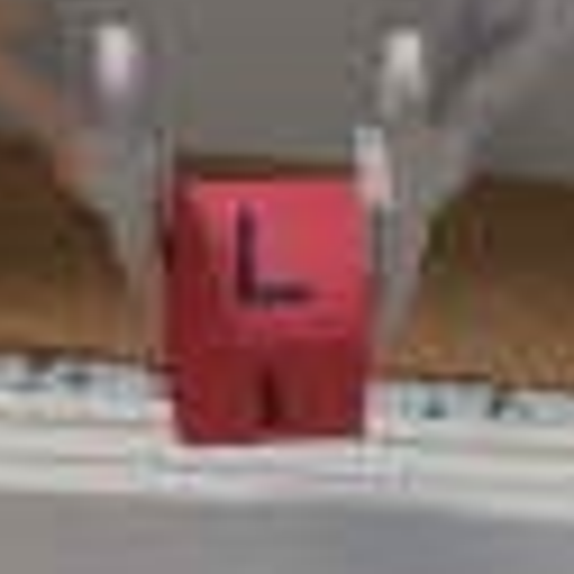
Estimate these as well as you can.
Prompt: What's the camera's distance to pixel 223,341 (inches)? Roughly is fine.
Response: About 7 in

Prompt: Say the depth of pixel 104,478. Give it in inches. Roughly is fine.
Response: About 9 in

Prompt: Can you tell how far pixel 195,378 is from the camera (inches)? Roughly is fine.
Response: About 7 in

